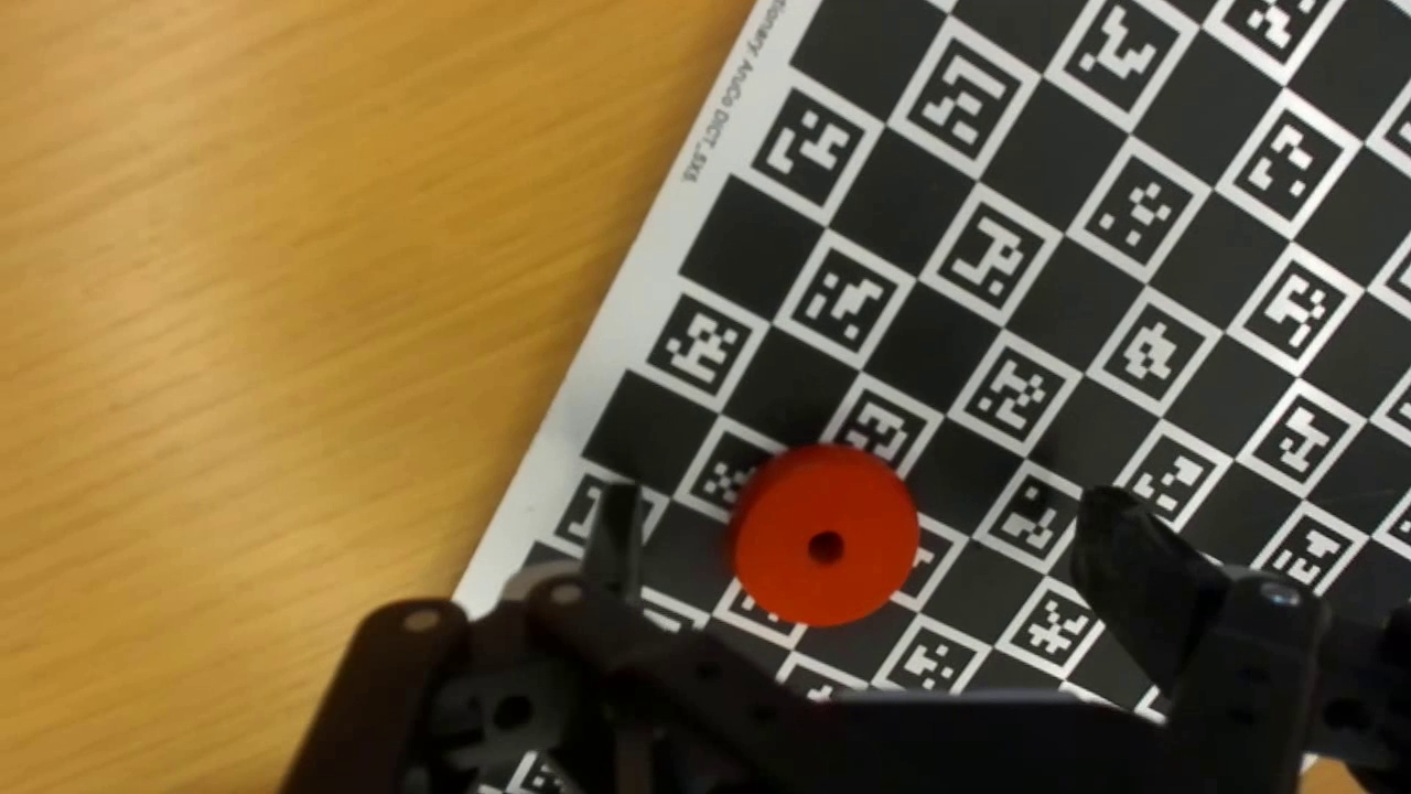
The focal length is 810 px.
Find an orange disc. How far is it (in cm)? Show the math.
Pixel: (825, 533)
Opposite edges: (732, 531), (918, 540)
Apparent size = sqrt((918 - 732)**2 + (540 - 531)**2) = 186 px
Actual size ~ 3.6 cm
Depth = focal length * actual size / apparent size = 810 * 3.6 / 186 = 15.7 cm
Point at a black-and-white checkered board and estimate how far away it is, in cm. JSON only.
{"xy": [1045, 266], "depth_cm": 15.1}
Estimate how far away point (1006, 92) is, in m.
0.140
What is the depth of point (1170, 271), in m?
0.153
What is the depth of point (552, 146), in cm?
14.2
